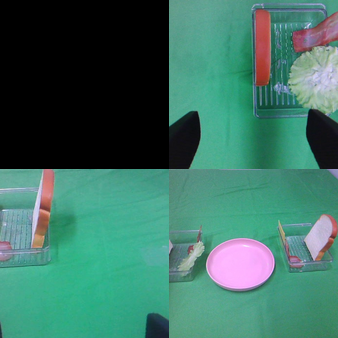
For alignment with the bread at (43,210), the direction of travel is left.
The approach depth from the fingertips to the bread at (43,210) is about 315 mm.
